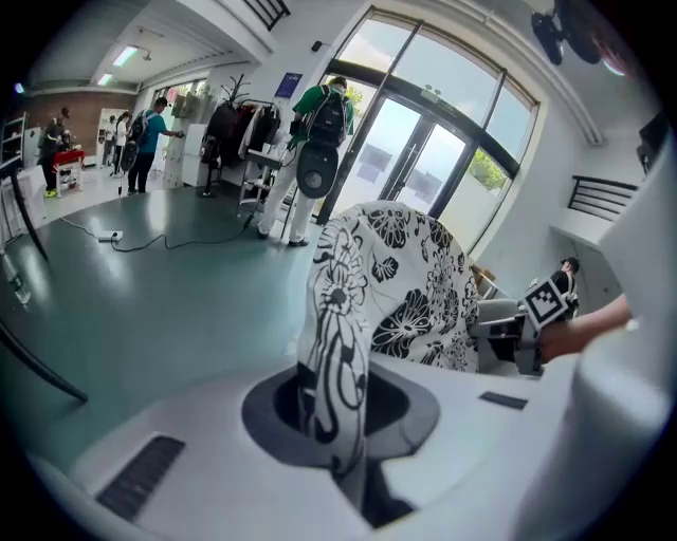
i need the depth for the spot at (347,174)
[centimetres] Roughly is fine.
225 centimetres.
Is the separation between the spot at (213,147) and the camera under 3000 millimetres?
Yes.
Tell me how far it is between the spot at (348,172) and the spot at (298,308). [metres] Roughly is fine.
2.18 metres.
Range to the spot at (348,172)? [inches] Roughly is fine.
88 inches.
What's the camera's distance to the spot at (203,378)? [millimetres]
440 millimetres.
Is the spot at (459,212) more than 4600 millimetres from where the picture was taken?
No.
